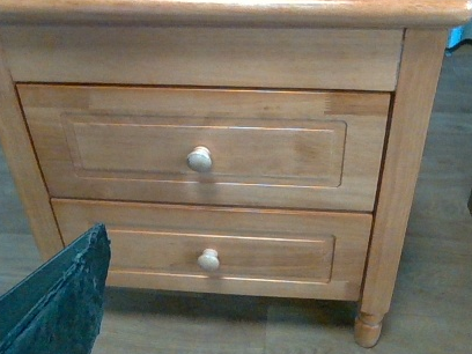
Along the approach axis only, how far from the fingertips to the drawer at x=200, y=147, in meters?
0.33 meters
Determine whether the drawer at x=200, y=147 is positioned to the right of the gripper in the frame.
No
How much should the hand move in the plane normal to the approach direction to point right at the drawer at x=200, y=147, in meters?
Left 0.06 meters; down 0.18 meters
